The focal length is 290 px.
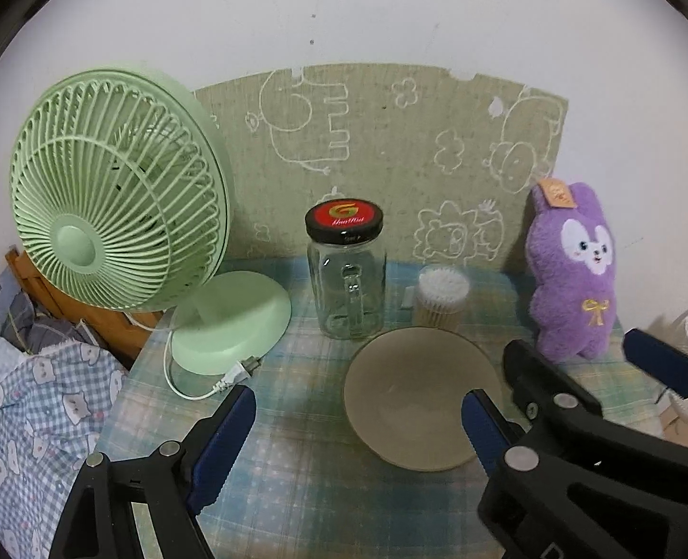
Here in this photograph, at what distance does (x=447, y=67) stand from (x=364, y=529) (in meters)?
0.447

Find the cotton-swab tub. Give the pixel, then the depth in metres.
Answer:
[442, 300], 0.271 metres

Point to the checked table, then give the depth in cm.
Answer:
(306, 491), 19.7 cm

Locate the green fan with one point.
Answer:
[116, 191]

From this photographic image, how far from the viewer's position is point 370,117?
0.976 feet

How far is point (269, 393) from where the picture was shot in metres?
0.276

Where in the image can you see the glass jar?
[347,272]

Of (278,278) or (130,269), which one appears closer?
(130,269)

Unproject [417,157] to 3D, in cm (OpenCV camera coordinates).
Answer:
(8.5, -14.6, 32.0)

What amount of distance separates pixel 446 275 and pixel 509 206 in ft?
0.492

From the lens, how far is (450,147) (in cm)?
30.4

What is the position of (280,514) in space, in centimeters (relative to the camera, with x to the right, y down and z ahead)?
(-5.6, 19.1, 18.0)

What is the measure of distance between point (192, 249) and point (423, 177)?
0.890ft

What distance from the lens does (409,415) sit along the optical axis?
21.4 cm

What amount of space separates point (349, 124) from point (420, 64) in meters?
0.110

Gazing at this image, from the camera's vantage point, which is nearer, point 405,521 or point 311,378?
point 405,521

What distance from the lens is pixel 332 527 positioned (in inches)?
6.73

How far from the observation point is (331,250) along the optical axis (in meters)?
0.254

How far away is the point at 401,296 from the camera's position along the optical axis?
0.371 m

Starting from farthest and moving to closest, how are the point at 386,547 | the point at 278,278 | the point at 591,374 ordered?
1. the point at 278,278
2. the point at 591,374
3. the point at 386,547

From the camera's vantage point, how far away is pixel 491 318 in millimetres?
335
